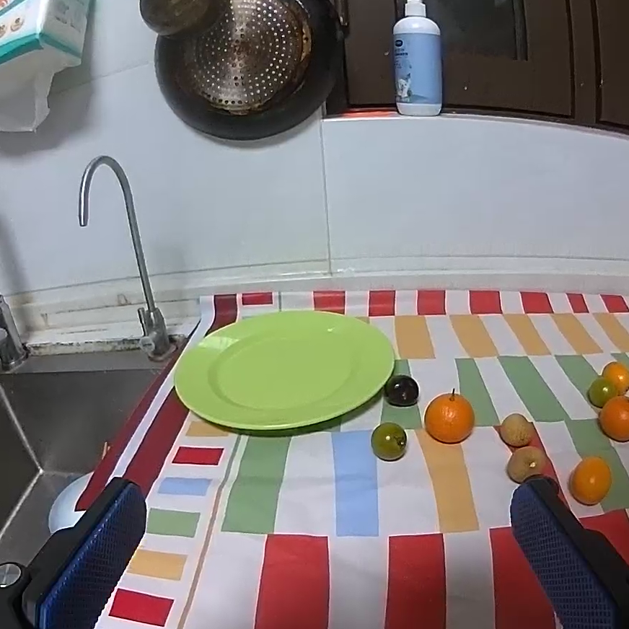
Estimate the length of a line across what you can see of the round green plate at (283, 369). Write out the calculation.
Real span ≈ 21.9 cm
Opposite edges: (174, 371), (392, 371)
Span in pixels = 392 - 174 = 218 px
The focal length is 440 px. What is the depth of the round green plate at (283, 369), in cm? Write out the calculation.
Distance from the camera = focal length × real span / span in pixels = 440 × 21.9 / 218 = 44.2 cm
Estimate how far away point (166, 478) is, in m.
0.33
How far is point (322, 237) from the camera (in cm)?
56.1
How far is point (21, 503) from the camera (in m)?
0.55
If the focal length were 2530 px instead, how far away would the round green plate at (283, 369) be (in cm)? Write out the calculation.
Distance from the camera = focal length × real span / span in pixels = 2530 × 21.9 / 218 = 254.2 cm
